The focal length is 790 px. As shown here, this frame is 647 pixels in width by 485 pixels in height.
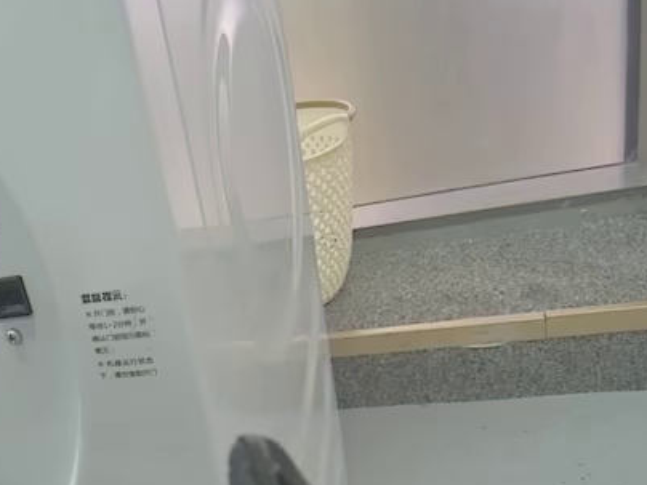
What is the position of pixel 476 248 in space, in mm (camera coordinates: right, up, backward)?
(206, -14, -1259)

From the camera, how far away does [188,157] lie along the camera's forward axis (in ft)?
1.246

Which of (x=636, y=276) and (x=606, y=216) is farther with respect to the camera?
(x=606, y=216)

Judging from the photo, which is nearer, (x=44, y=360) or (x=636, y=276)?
(x=44, y=360)

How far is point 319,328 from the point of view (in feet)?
2.460

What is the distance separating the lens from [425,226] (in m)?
1.341

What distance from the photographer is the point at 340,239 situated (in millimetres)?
1114

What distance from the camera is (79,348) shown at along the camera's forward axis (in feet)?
1.222

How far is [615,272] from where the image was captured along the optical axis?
1.142m

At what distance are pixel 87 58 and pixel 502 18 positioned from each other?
1036 mm

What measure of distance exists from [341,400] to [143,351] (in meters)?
0.768

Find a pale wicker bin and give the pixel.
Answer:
(325, 180)

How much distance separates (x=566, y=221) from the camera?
130.7 cm

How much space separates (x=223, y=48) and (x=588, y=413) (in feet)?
2.508

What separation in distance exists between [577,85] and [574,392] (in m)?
0.462

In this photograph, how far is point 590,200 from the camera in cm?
133.2

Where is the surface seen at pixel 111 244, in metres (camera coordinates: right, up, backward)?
(-0.094, 0.001, -0.353)
